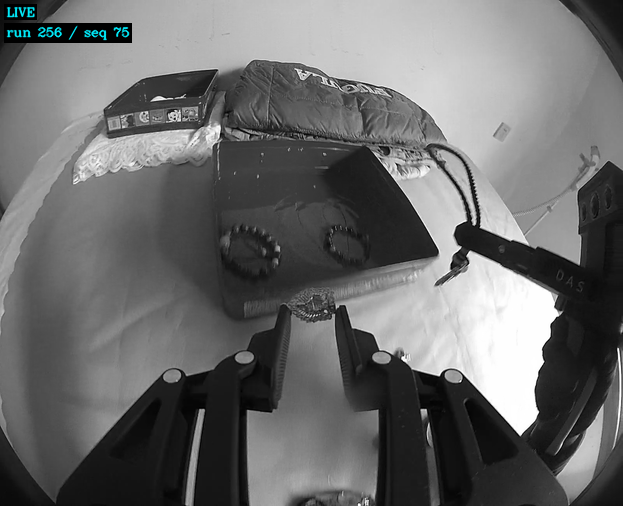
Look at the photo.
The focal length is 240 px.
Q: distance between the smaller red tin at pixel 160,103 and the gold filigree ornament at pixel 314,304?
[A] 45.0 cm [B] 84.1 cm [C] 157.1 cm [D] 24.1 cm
A
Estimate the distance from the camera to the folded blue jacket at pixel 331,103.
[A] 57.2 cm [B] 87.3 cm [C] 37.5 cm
C
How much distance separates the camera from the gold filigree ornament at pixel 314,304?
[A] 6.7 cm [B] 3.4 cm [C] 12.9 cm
C
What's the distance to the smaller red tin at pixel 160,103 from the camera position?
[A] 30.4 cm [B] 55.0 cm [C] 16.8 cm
A
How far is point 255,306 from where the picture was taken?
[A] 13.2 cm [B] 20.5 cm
B
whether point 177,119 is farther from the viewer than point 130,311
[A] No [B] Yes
B
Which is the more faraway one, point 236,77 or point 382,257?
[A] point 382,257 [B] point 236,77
B
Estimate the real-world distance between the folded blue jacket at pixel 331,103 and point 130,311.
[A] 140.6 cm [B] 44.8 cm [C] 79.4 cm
B
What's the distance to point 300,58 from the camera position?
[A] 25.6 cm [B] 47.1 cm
B
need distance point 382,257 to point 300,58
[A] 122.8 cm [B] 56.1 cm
B
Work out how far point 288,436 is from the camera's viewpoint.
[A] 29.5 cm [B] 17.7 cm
B
